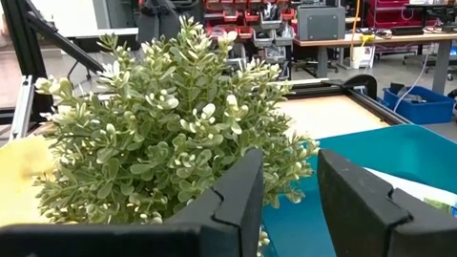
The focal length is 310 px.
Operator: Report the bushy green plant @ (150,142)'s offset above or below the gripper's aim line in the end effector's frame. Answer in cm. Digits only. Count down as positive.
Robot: 2
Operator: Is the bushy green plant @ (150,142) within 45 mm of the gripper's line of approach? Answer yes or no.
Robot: No
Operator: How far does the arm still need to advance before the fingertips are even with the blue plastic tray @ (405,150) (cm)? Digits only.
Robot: 28
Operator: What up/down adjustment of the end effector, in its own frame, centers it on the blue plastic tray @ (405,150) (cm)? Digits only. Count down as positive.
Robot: 15
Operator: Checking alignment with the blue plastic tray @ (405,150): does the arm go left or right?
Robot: right
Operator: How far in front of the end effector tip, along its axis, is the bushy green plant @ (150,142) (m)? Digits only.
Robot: 0.06
